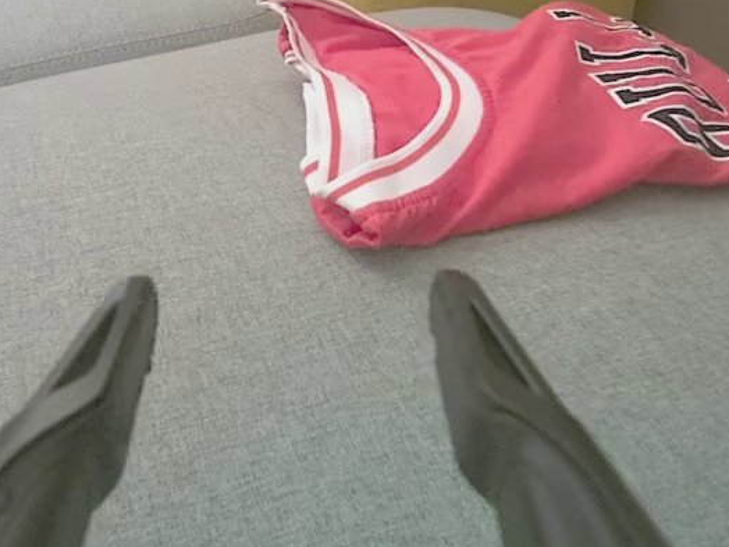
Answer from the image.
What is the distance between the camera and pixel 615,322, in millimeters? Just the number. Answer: 232
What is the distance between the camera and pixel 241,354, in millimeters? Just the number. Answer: 218
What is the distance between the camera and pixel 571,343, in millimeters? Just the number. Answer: 225
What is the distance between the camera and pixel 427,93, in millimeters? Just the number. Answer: 298
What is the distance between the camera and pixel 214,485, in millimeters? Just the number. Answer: 185
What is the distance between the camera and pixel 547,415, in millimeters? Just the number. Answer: 82
